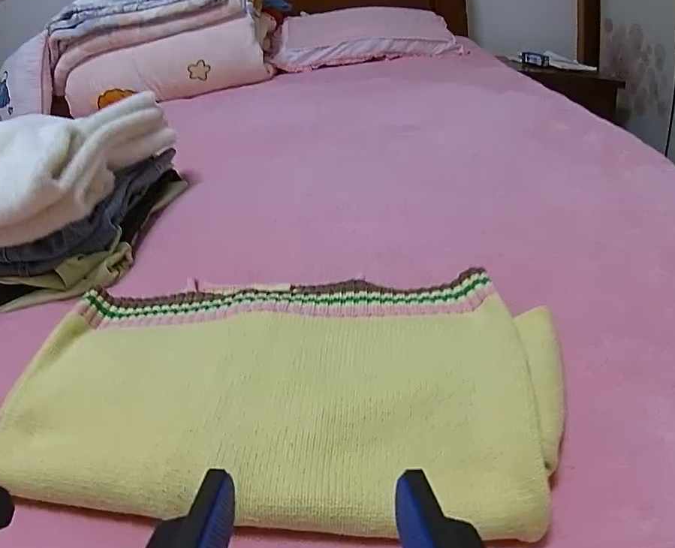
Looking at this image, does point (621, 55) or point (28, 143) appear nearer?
point (28, 143)

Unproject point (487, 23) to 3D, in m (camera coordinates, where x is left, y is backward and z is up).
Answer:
(-0.618, -1.637, 1.067)

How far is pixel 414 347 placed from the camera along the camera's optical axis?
10.35 inches

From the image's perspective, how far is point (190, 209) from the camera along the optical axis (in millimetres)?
524

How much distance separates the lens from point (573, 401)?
0.226 meters

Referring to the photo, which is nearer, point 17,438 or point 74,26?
point 17,438

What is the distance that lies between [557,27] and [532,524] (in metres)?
2.114

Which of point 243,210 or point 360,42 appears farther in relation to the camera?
point 360,42

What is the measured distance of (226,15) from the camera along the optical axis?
3.668 ft

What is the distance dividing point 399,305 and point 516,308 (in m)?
0.084

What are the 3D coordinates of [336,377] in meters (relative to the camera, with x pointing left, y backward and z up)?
(0.000, -0.248, -0.057)

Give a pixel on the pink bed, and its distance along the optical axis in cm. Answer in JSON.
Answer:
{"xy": [576, 235], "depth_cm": 38.4}

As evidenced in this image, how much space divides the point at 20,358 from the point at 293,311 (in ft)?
0.803

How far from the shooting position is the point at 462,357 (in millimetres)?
251

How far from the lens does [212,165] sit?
646 mm

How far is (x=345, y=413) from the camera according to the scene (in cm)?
22.6

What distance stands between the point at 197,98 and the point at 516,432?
1248 mm

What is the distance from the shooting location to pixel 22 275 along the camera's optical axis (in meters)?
0.406
